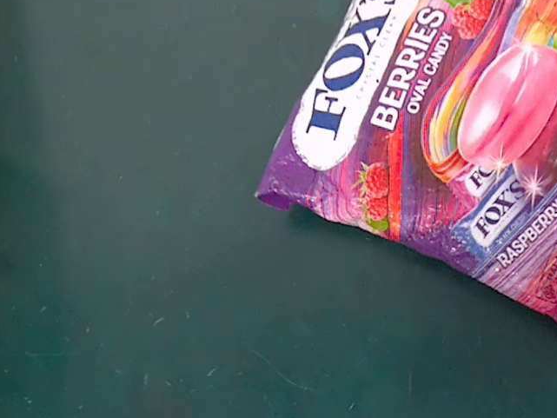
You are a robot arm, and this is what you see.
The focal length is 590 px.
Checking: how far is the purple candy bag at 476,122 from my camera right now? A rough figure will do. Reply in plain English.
Relative to the camera, the purple candy bag at 476,122 sits at a depth of 0.22 metres.

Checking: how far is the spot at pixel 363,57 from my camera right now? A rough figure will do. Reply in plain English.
Relative to the camera, the spot at pixel 363,57 sits at a depth of 0.26 metres.

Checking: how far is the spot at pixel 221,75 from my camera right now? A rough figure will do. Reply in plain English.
Relative to the camera, the spot at pixel 221,75 sits at a depth of 0.33 metres.

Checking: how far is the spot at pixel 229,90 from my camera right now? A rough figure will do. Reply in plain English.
Relative to the camera, the spot at pixel 229,90 sits at a depth of 0.32 metres.

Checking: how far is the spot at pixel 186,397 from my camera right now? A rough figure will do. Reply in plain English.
Relative to the camera, the spot at pixel 186,397 sits at a depth of 0.26 metres.

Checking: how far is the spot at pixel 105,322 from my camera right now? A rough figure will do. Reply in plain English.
Relative to the camera, the spot at pixel 105,322 sits at a depth of 0.30 metres.

